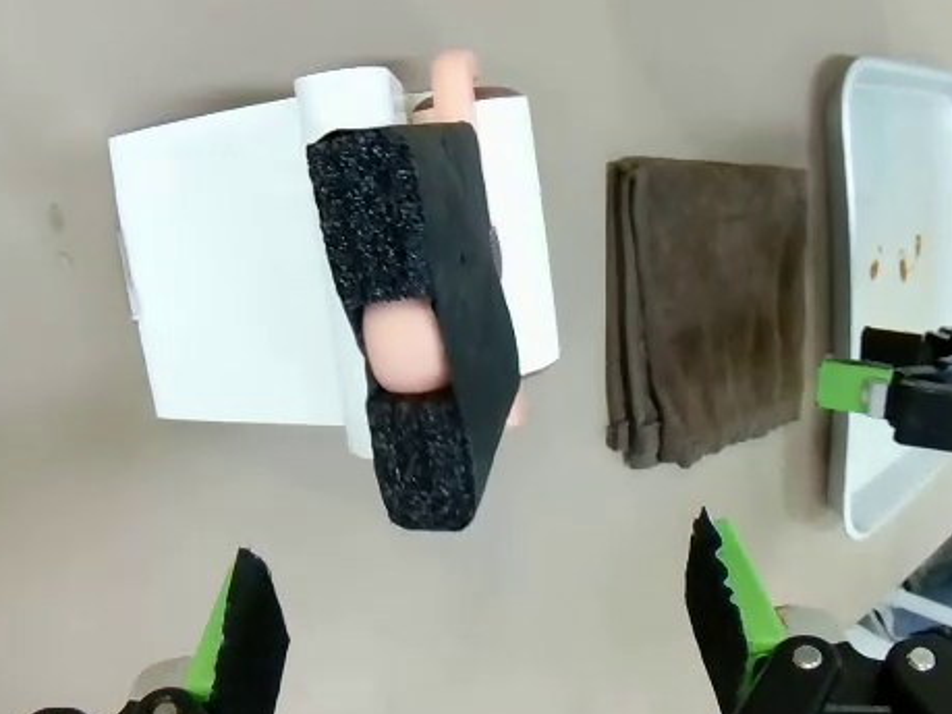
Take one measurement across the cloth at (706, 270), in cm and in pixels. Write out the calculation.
Real size: about 16.8 cm
Edge pixels: (704, 456), (708, 163)
Apparent size = sqrt((708 - 704)^2 + (456 - 163)^2) = 293 px
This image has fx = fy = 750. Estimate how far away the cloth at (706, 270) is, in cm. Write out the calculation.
Depth = focal length * real size / apparent size = 750 * 16.8 / 293 = 43.0 cm
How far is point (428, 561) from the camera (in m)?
0.341
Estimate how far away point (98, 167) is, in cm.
23.7
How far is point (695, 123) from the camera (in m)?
0.390
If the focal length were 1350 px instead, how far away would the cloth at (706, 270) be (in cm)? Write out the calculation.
Depth = focal length * real size / apparent size = 1350 * 16.8 / 293 = 77.4 cm
